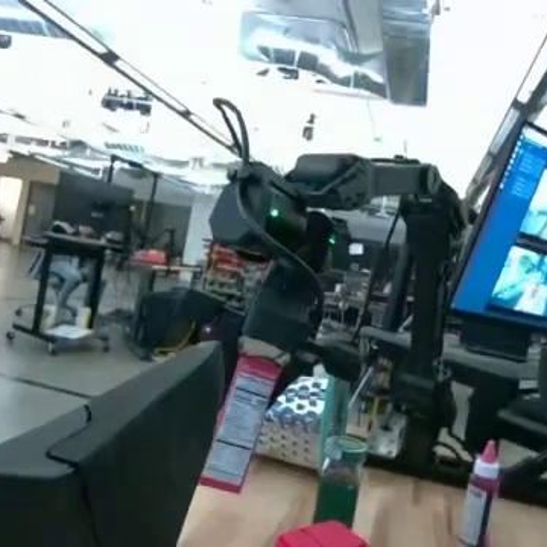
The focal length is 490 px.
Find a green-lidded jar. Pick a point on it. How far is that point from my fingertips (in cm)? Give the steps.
Where the fingertips would meet: pixel (384, 364), depth ~ 11.0 cm
Green-lidded jar: pixel (345, 448), depth ~ 52.3 cm
Forward = object depth - fingertip depth = 52.3 - 11.0 = 41.3 cm
Right of the fingertips ~ -0.3 cm
Down from the fingertips ~ 16.2 cm
Straight-line distance = sqrt(forward**2 + right**2 + down**2) = sqrt(41.3**2 + (-0.3)**2 + 16.2**2) = 44.4 cm
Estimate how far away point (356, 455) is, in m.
0.521
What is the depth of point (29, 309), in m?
3.623
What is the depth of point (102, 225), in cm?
373.7
